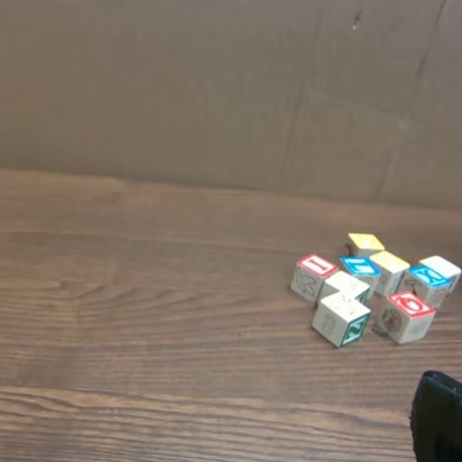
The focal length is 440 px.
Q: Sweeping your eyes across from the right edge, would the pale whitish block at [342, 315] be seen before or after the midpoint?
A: Before
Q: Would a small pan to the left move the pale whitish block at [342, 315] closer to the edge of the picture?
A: Yes
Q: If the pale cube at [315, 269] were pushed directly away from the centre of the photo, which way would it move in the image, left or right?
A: Right
